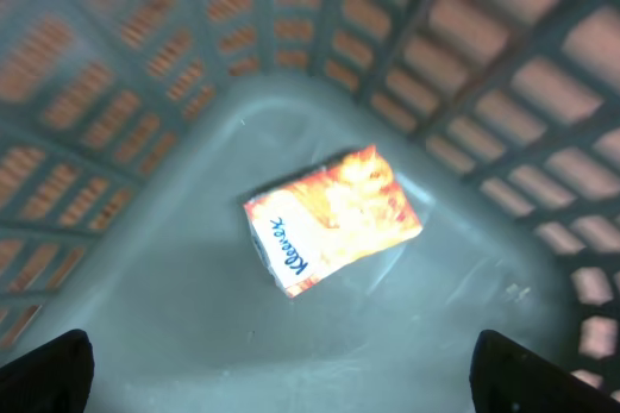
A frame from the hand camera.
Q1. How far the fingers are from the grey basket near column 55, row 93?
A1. 11 cm.

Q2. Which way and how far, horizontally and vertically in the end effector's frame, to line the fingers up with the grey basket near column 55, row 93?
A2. Left by 7 cm, then up by 5 cm.

